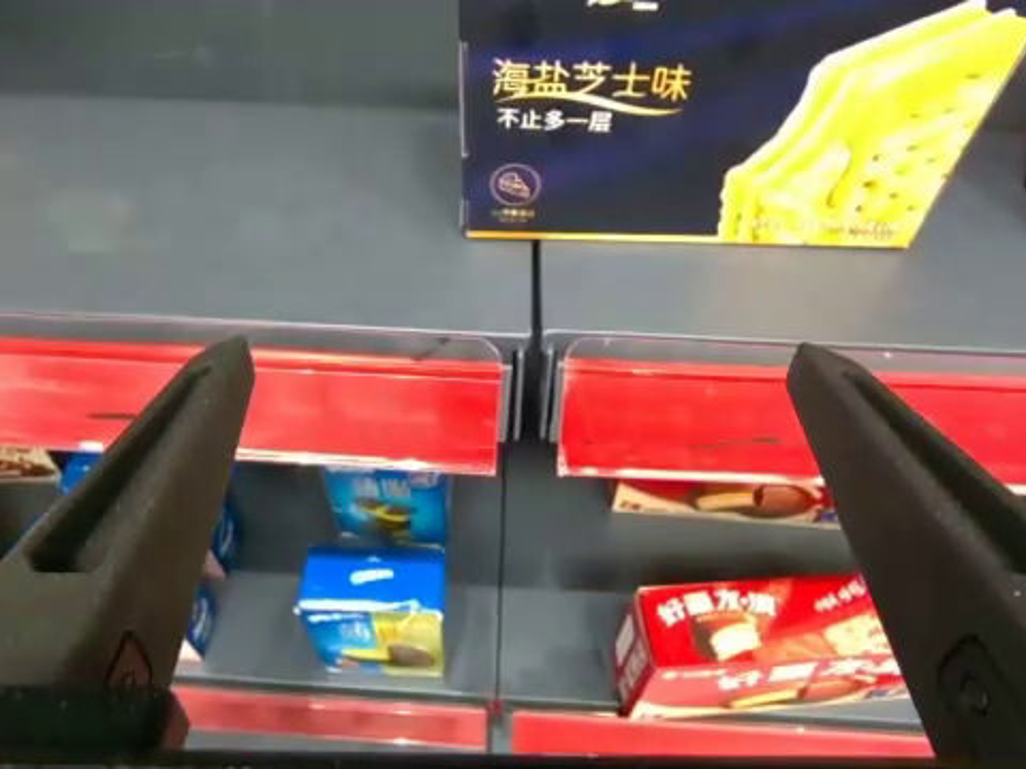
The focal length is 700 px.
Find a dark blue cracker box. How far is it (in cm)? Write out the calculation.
Position in the image: (714, 118)
Edge pixels: (460, 123), (980, 123)
Size in pixels = 980 - 460 = 520 px
Actual size ≈ 16.4 cm
Depth = focal length * actual size / size in pixels = 700 * 16.4 / 520 = 22.1 cm
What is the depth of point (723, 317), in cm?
23.6
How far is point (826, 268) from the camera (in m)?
0.252
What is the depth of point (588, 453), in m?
0.241
